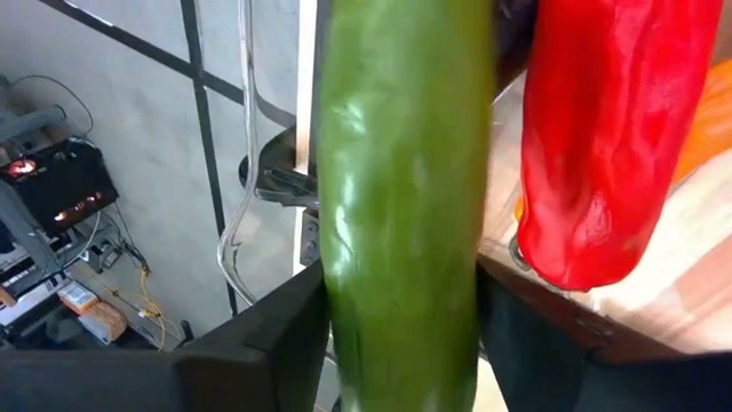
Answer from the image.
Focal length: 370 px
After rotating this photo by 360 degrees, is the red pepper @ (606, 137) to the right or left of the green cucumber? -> right
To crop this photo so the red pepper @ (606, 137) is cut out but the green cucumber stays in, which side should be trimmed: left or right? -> right
